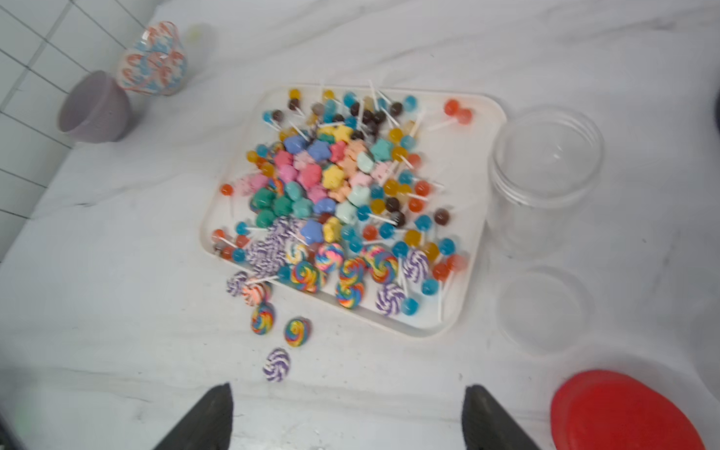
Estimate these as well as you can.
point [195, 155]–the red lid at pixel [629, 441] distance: 19.9 inches
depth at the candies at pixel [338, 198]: 13.0 inches
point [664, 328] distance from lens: 9.0 inches
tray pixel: [474, 125]
